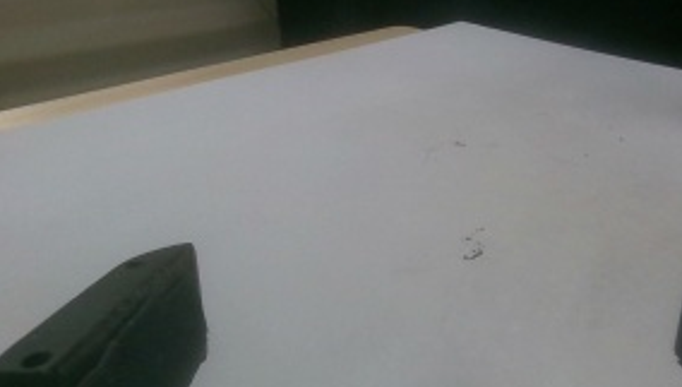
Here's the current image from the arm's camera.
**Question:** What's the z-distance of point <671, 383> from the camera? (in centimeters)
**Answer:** 17.7 centimeters.

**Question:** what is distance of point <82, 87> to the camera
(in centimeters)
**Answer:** 148.5 centimeters.

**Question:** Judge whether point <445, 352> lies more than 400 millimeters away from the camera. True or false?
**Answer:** False.

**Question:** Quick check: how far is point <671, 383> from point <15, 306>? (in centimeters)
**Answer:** 25.9 centimeters.

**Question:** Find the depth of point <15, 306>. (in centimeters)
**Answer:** 22.1 centimeters.

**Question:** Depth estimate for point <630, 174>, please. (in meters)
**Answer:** 0.322 meters.

